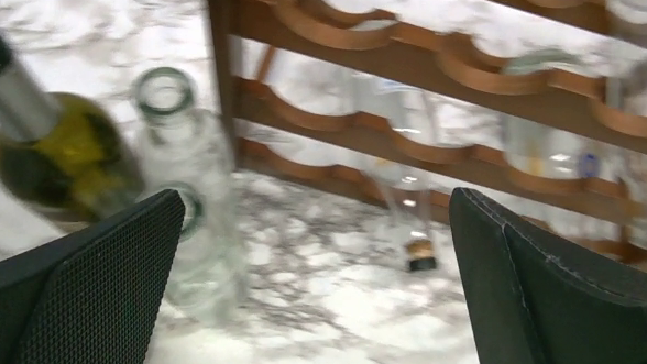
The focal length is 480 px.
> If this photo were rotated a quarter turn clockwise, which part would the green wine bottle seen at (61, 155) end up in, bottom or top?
top
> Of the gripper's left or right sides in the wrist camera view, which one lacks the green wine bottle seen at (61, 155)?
right
